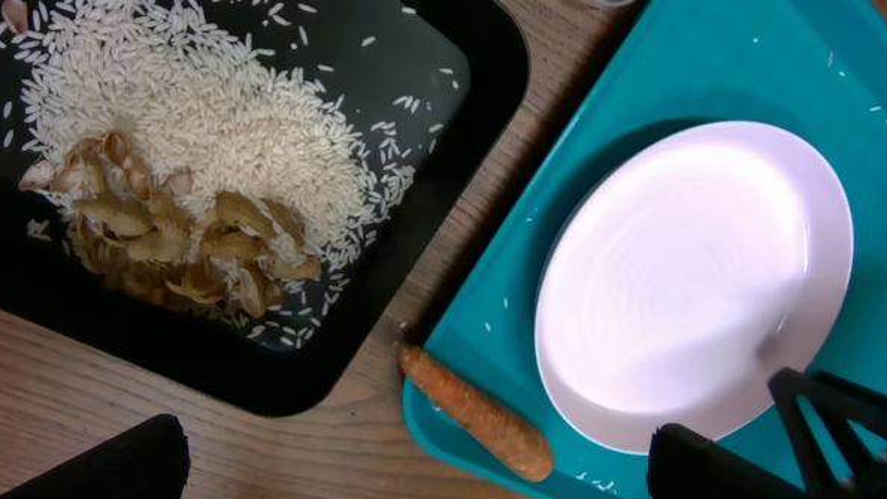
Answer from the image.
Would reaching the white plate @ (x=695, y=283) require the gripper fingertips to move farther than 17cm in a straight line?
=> Yes.
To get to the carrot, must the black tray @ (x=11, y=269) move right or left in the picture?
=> Right.
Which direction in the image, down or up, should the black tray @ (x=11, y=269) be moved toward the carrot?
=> Down.
